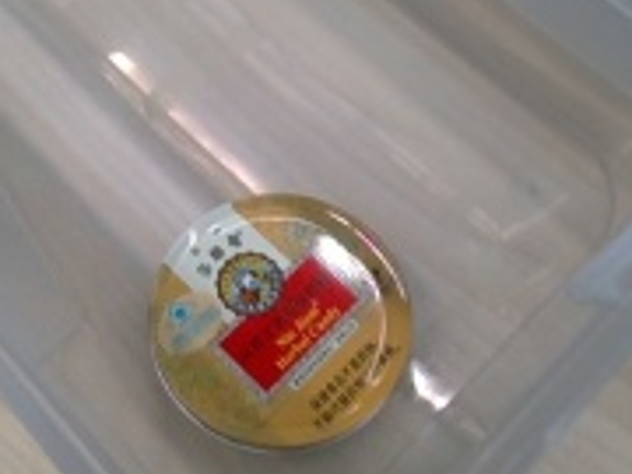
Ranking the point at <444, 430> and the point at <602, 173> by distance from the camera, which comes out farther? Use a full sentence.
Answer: Comparing the point at <602, 173> and the point at <444, 430>, the more distant object is the point at <602, 173>.
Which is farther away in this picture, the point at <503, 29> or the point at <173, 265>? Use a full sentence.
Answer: Comparing how far the point at <503, 29> and the point at <173, 265> are from the camera, the farther is the point at <503, 29>.
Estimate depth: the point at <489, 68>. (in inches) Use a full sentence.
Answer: From where the picture was taken, the point at <489, 68> is about 10.8 inches away.
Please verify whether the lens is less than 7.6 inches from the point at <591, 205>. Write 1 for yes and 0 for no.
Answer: 0
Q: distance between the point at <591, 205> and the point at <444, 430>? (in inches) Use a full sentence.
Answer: The distance of the point at <591, 205> from the point at <444, 430> is about 3.6 inches.
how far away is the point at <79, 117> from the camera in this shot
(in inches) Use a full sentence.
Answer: The point at <79, 117> has a depth from the camera of 9.8 inches.
